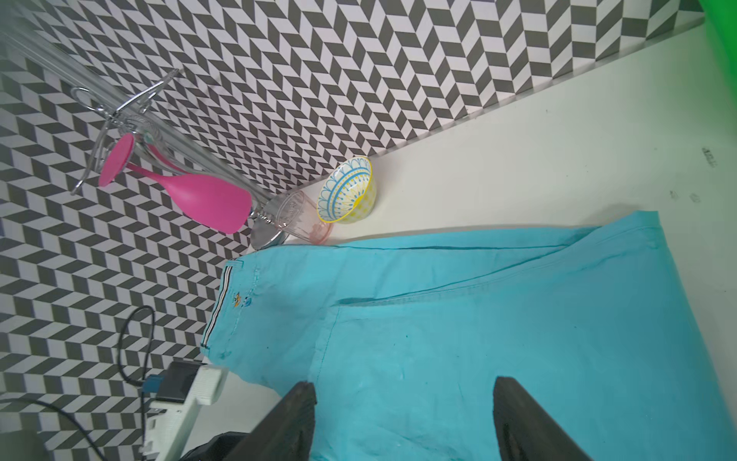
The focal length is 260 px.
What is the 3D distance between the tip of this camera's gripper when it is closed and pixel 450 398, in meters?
0.19

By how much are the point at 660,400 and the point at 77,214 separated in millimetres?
863

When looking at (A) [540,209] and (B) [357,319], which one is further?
(B) [357,319]

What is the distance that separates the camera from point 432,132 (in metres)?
0.46

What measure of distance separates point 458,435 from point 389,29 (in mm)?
446

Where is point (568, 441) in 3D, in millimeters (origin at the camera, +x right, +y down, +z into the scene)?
(45, 46, 62)

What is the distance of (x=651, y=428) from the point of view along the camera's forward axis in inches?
6.84

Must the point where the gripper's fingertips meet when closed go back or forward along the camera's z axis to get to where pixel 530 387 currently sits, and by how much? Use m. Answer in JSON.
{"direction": "forward", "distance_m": 0.126}

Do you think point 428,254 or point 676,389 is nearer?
point 676,389

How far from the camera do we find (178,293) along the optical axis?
622 mm

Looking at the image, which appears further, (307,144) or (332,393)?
(307,144)

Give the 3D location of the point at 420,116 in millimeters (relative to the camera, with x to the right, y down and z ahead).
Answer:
(69, -195, 444)

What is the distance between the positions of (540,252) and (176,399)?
0.38 m

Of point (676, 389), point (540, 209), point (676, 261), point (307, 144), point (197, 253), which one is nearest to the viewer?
point (676, 389)

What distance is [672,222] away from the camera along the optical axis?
22.2cm

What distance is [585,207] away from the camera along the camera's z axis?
26.4 centimetres

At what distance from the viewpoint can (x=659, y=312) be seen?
0.20 meters

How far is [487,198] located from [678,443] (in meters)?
0.24

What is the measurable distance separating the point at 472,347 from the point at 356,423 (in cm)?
15.5

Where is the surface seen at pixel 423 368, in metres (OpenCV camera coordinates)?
(0.046, 0.131, 0.277)

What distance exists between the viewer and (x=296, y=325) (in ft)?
1.35

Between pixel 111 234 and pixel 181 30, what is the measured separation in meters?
0.41

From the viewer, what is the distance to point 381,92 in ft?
1.37

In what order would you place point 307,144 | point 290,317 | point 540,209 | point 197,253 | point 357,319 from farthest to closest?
point 197,253, point 307,144, point 290,317, point 357,319, point 540,209

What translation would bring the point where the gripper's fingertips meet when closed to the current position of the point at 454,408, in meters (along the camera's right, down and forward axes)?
(0.065, 0.100, 0.150)

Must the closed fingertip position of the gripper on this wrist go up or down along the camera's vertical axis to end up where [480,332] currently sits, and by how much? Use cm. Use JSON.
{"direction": "down", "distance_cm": 3.9}

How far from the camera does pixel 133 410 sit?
544 millimetres
